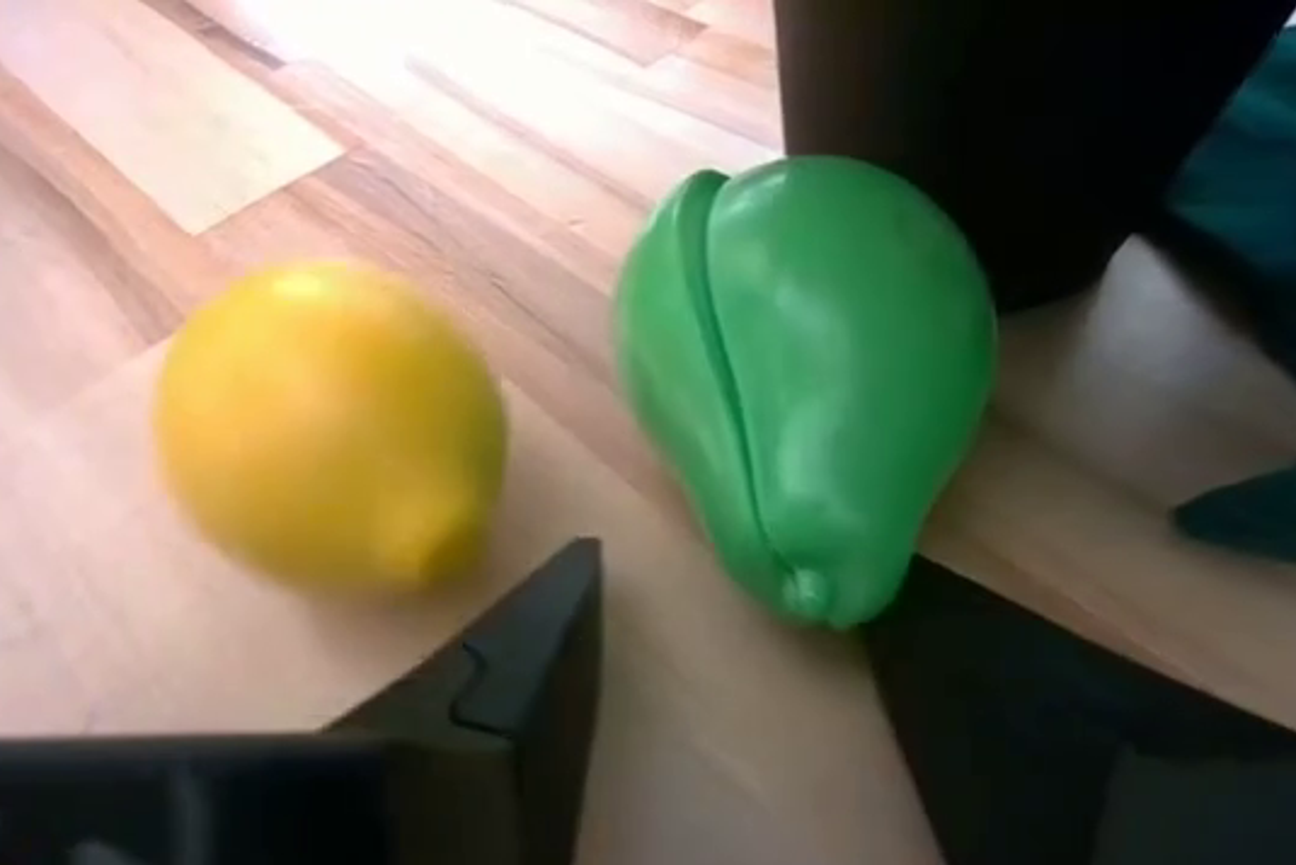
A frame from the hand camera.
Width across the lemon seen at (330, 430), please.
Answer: About 45 millimeters
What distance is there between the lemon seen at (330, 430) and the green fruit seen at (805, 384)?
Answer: About 55 millimeters
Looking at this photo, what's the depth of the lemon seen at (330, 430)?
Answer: About 92 millimeters
